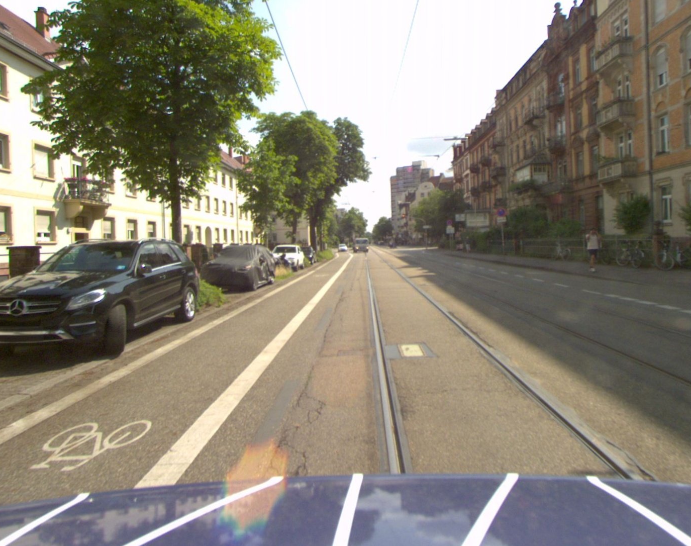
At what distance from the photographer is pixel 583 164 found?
1368 inches

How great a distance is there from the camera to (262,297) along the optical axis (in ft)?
50.3

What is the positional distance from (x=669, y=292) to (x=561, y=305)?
467 cm

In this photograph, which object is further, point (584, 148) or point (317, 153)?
point (584, 148)

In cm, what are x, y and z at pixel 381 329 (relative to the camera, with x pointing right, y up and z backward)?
(68, -102, -860)

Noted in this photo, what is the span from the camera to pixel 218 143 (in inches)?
499

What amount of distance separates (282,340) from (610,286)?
36.8 ft

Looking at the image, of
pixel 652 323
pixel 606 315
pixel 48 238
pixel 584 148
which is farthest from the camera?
pixel 584 148

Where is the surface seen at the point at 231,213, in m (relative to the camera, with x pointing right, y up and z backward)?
(-12.55, 6.67, -50.90)

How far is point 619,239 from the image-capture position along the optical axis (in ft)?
80.5

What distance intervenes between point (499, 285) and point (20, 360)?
12.8 meters

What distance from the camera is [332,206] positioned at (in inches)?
1882

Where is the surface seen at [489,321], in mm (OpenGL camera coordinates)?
(2814, -919, -8883)

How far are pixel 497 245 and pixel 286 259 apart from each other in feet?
69.9

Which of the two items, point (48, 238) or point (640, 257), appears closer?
point (640, 257)

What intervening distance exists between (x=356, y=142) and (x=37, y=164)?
85.8 feet

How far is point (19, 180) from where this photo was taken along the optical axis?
1994 centimetres

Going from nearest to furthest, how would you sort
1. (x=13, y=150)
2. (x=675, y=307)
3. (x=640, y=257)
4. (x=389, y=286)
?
(x=675, y=307), (x=389, y=286), (x=640, y=257), (x=13, y=150)

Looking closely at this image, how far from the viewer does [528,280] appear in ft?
53.4

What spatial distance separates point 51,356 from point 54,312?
0.57m

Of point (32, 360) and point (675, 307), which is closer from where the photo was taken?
point (32, 360)

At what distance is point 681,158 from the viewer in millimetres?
23891

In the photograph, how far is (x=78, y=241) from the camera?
24793 millimetres
